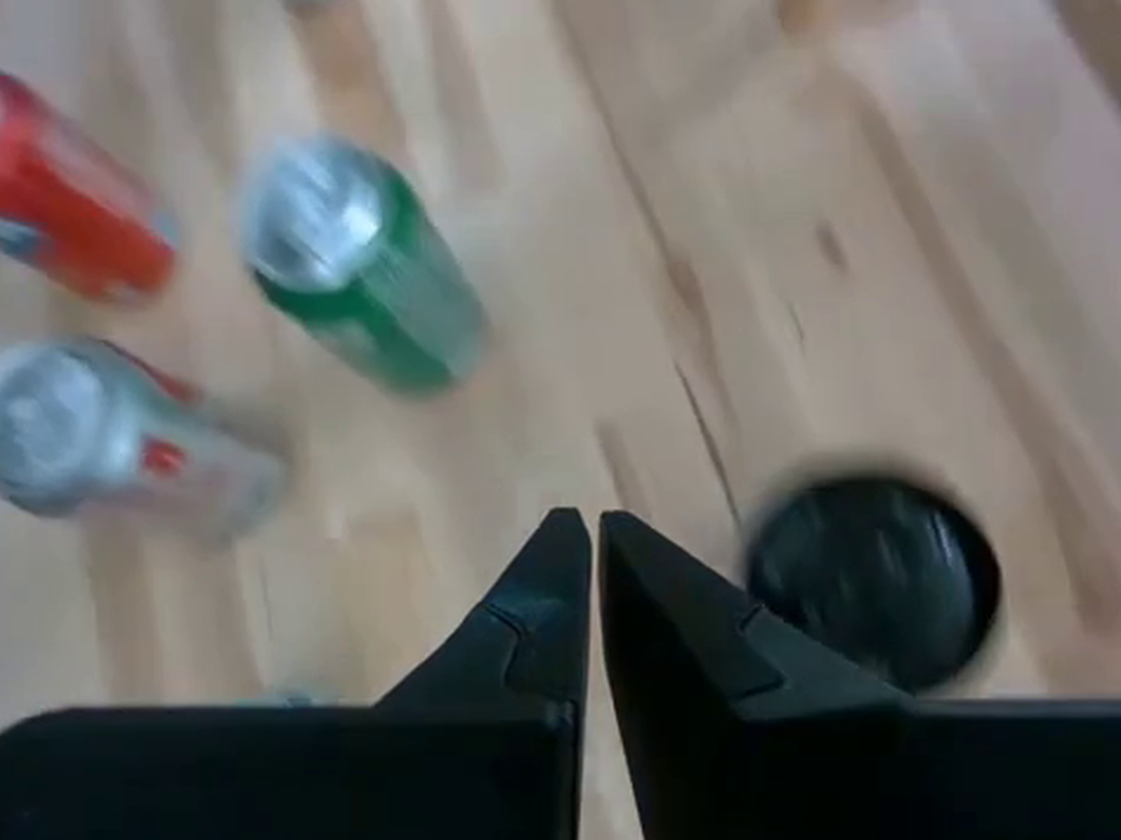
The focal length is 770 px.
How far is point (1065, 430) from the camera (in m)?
0.31
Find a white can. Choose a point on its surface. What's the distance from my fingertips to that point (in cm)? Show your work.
Where the fingertips would meet: at (608, 547), depth ~ 10.9 cm
White can: at (90, 432), depth ~ 25.1 cm
Forward = object depth - fingertip depth = 25.1 - 10.9 = 14.2 cm
Right of the fingertips ~ -15.7 cm
Down from the fingertips ~ -1.3 cm
Total distance = sqrt(forward**2 + right**2 + down**2) = sqrt(14.2**2 + (-15.7)**2 + (-1.3)**2) = 21.2 cm
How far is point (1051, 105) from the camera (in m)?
0.34
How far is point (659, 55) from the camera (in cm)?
38.5
